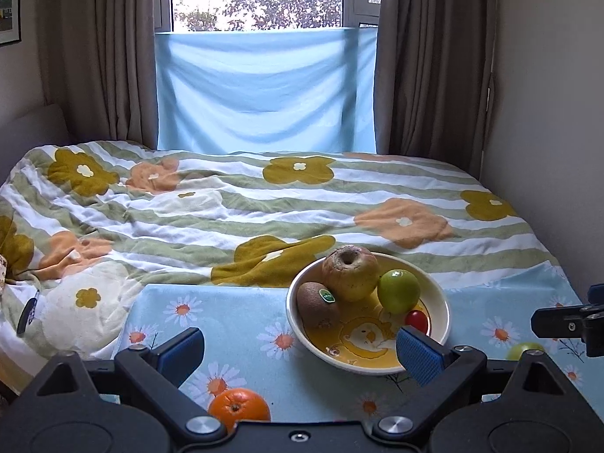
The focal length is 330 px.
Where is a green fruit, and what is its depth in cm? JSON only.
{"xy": [398, 286], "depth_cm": 37.2}
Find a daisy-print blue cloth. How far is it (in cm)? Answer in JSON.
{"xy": [252, 350], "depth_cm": 36.0}
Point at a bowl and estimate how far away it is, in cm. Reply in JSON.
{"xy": [364, 318], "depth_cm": 39.1}
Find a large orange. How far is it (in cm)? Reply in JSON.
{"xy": [235, 405], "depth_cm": 25.9}
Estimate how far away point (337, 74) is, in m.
1.397
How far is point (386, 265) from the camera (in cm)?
44.2
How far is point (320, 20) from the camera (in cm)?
126.5
